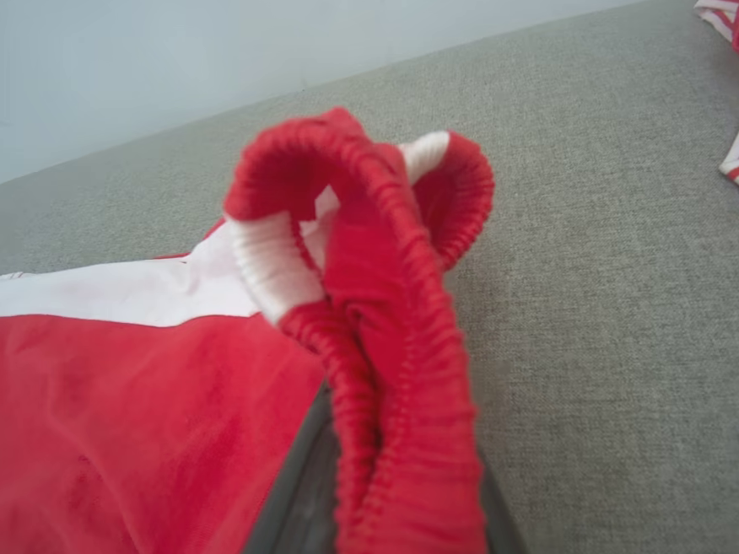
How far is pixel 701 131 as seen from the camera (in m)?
0.153

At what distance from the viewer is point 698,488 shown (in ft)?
0.315

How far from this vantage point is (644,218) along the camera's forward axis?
14.0 cm

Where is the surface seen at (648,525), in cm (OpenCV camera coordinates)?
(7.0, 6.3, 9.6)

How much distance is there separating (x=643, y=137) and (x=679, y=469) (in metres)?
0.128

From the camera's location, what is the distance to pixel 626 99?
0.178 m

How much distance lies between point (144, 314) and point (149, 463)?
2.67 inches

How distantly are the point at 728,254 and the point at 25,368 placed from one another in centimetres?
27.7

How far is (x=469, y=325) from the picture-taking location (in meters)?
0.141

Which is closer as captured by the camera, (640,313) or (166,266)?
(640,313)

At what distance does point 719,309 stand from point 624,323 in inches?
1.08

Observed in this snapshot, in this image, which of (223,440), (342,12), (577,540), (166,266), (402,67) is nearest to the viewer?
(577,540)

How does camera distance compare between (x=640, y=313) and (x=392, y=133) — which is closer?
(x=640, y=313)

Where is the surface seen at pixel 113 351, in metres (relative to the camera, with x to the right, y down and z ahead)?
(-0.105, 0.031, 0.176)

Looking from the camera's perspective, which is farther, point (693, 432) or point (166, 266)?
point (166, 266)

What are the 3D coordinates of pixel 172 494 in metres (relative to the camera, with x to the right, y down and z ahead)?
(-0.062, 0.068, 0.131)

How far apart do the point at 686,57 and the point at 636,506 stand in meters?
0.200

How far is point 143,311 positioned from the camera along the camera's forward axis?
18.4 centimetres

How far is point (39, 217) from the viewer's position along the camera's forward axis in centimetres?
28.9

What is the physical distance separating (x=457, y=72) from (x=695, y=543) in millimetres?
236

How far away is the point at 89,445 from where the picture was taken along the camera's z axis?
0.150 metres

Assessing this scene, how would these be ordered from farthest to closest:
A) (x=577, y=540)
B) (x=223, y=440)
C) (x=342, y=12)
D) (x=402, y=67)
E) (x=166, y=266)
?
(x=342, y=12) > (x=402, y=67) > (x=166, y=266) > (x=223, y=440) > (x=577, y=540)

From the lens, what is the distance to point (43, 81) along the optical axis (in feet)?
1.598
